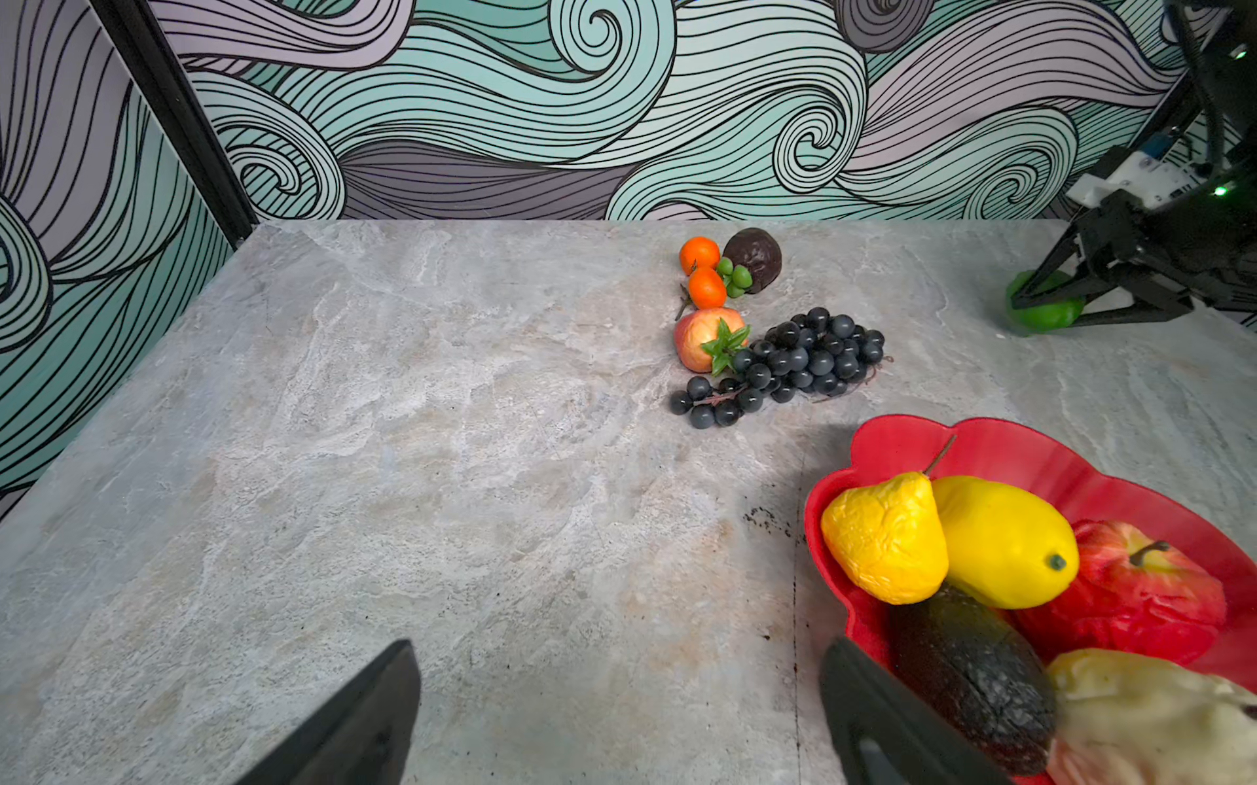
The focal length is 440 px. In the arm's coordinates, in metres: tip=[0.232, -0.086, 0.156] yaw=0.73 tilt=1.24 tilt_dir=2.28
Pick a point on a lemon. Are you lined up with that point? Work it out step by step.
Lemon: at (1010, 538)
Where the gripper would land if it went straight down: (596, 769)
Offset right in the picture ≈ 0.200 m
Offset up in the picture ≈ 0.075 m
Picture right, in the arm's axes = (cos(yaw), sin(yaw)) = (cos(0.73), sin(0.73)) = (0.745, 0.667)
Picture up, in the arm's axes = (-sin(yaw), cos(yaw)) = (-0.667, 0.745)
Move = offset right × picture right + offset up × picture up = 0.200 × (0.745, 0.667) + 0.075 × (-0.667, 0.745) = (0.099, 0.189) m
Goal = tip + move = (0.232, -0.086) + (0.099, 0.189) = (0.331, 0.103) m
Length of the move = √(0.099² + 0.189²) = 0.213 m
Lined up (within 0.02 m)? 0.213 ≥ 0.02, so no
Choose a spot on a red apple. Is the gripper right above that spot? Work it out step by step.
Red apple: at (696, 328)
Where the gripper would land if it went straight down: (596, 769)
Offset right in the picture ≈ 0.074 m
Offset up in the picture ≈ 0.261 m
Picture right, in the arm's axes = (cos(yaw), sin(yaw)) = (cos(0.73), sin(0.73)) = (0.745, 0.667)
Picture up, in the arm's axes = (-sin(yaw), cos(yaw)) = (-0.667, 0.745)
Move = offset right × picture right + offset up × picture up = 0.074 × (0.745, 0.667) + 0.261 × (-0.667, 0.745) = (-0.119, 0.244) m
Goal = tip + move = (0.232, -0.086) + (-0.119, 0.244) = (0.113, 0.158) m
Length of the move = √((-0.119)² + 0.244²) = 0.271 m
Lined up (within 0.02 m)? 0.271 ≥ 0.02, so no
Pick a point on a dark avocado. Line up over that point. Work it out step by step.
Dark avocado: at (966, 661)
Where the gripper would land if it went straight down: (596, 769)
Offset right in the picture ≈ 0.163 m
Offset up in the picture ≈ 0.029 m
Picture right, in the arm's axes = (cos(yaw), sin(yaw)) = (cos(0.73), sin(0.73)) = (0.745, 0.667)
Picture up, in the arm's axes = (-sin(yaw), cos(yaw)) = (-0.667, 0.745)
Move = offset right × picture right + offset up × picture up = 0.163 × (0.745, 0.667) + 0.029 × (-0.667, 0.745) = (0.102, 0.130) m
Goal = tip + move = (0.232, -0.086) + (0.102, 0.130) = (0.334, 0.044) m
Length of the move = √(0.102² + 0.130²) = 0.165 m
Already lined up (within 0.02 m)? 0.165 ≥ 0.02, so no
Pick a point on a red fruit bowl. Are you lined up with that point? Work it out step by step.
Red fruit bowl: at (1001, 451)
Where the gripper would land if it went straight down: (596, 769)
Offset right in the picture ≈ 0.270 m
Offset up in the picture ≈ 0.155 m
Picture right, in the arm's axes = (cos(yaw), sin(yaw)) = (cos(0.73), sin(0.73)) = (0.745, 0.667)
Picture up, in the arm's axes = (-sin(yaw), cos(yaw)) = (-0.667, 0.745)
Move = offset right × picture right + offset up × picture up = 0.270 × (0.745, 0.667) + 0.155 × (-0.667, 0.745) = (0.098, 0.296) m
Goal = tip + move = (0.232, -0.086) + (0.098, 0.296) = (0.330, 0.210) m
Length of the move = √(0.098² + 0.296²) = 0.312 m
Lined up (within 0.02 m)? 0.312 ≥ 0.02, so no
